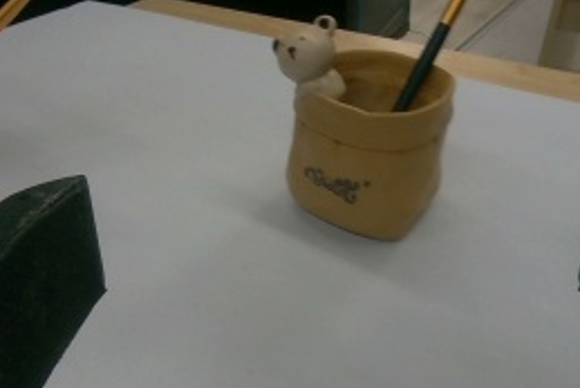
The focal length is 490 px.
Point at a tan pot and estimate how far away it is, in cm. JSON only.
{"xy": [363, 160], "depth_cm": 23.0}
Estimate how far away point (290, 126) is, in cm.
35.7
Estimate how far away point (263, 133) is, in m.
0.354
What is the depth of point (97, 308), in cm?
23.4
